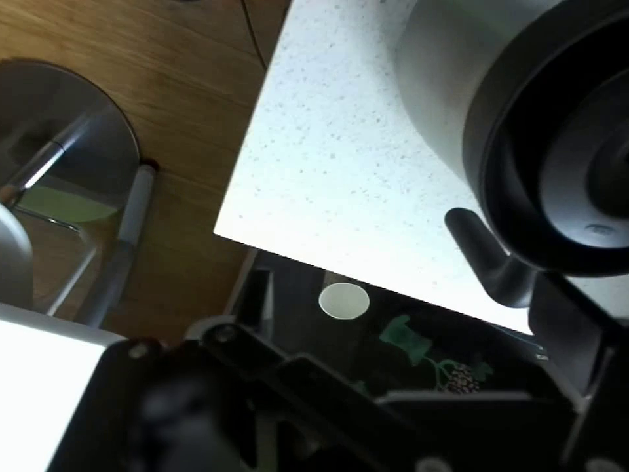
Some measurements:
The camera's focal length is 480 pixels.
- What distance separates point x=379, y=137 from the camera? Say it as you would aloud.
- Three hundred seventy-eight millimetres
- Tell me which of the black lid at x=628, y=147 and point x=76, y=389 is more distant from the lens.
- Point x=76, y=389
- How far is the black lid at x=628, y=147 located from point x=76, y=389? Say it as you would aloud.
- Eight hundred twenty-seven millimetres
